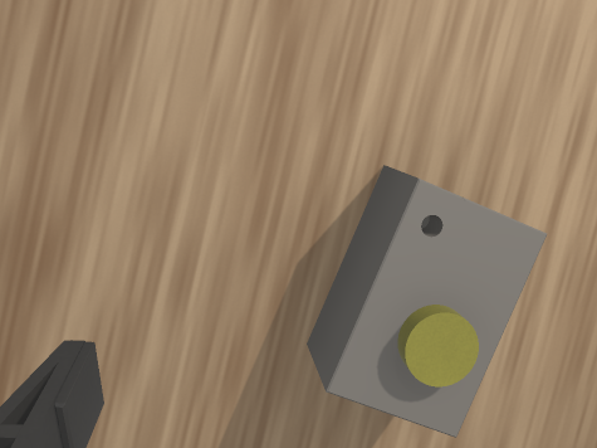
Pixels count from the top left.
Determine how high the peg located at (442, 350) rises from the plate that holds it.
8 millimetres
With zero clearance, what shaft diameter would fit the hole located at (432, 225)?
7 millimetres
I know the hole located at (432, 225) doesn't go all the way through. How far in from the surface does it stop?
12 millimetres
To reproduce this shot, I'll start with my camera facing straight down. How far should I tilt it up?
13 degrees
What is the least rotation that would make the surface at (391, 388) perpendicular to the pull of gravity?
0 degrees
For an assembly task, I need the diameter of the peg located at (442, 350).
22 millimetres
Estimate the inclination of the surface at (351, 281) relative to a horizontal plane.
90 degrees
